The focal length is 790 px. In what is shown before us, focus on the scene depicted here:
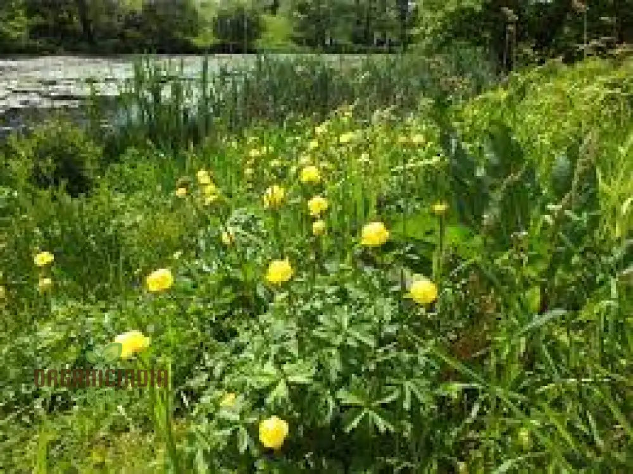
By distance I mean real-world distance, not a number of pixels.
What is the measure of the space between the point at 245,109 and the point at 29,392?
4.53 metres

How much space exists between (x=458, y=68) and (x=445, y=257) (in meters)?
6.86

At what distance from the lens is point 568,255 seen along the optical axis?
6.60ft

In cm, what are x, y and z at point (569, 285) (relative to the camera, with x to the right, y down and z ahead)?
(64, 12, 200)

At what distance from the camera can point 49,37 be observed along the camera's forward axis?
34.2 m

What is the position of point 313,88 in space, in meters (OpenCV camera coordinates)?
(-0.03, -1.37, 7.26)

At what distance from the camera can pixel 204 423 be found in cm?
170

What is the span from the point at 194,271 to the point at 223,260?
111 millimetres

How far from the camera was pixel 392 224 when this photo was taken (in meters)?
2.33

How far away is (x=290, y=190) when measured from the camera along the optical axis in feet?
10.5

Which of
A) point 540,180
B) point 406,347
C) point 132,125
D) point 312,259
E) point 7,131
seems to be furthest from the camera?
point 7,131

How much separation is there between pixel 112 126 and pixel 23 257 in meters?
3.50

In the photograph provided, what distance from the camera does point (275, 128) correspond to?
583cm

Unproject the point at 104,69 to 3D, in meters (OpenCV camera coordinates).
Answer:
(-4.73, -3.75, 17.55)

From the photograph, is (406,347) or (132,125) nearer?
(406,347)

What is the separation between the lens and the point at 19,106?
10.0 m

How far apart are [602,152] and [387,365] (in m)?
1.59

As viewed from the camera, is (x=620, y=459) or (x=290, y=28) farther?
(x=290, y=28)

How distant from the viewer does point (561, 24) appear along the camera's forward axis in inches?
446

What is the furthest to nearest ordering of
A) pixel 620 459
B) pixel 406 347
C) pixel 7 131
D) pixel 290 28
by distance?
pixel 290 28, pixel 7 131, pixel 406 347, pixel 620 459

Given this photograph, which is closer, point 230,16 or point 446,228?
point 446,228

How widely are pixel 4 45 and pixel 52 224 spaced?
91.8 feet

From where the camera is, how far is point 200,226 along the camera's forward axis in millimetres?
3566
